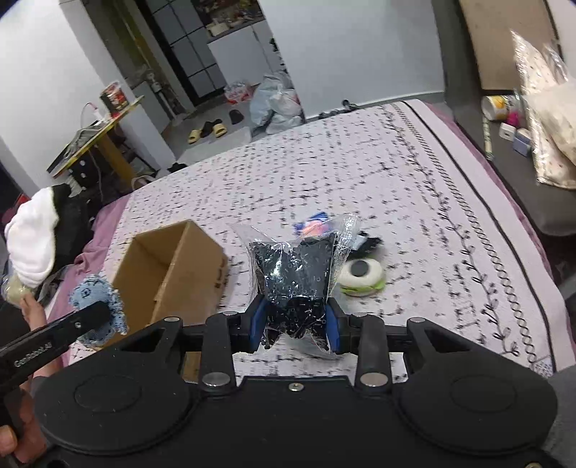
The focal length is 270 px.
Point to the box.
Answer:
[169,266]

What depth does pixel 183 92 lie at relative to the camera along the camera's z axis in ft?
9.517

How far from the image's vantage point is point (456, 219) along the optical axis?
33.1cm

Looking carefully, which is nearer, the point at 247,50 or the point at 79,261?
the point at 79,261

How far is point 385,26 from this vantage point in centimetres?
108.5

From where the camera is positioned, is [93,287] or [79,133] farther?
[79,133]

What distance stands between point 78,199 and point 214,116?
2020 millimetres

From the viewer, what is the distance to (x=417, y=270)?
12.26 inches

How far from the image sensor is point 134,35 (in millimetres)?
2159

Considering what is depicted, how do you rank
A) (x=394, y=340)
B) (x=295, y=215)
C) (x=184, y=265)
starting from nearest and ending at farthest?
(x=394, y=340), (x=184, y=265), (x=295, y=215)

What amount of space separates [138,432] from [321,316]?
0.342 ft

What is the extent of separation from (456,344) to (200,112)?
3390 millimetres

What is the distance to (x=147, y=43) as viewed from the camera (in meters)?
2.316

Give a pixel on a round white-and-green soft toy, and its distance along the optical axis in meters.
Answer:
(361, 277), 0.312 meters

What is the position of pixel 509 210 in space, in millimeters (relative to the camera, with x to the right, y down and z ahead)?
(304, -38, 293)

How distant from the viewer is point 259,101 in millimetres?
1687

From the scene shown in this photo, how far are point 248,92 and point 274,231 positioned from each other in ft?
8.233

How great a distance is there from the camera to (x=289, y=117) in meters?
1.599

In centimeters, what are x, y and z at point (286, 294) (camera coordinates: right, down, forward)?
(-0.5, 2.9, 13.4)
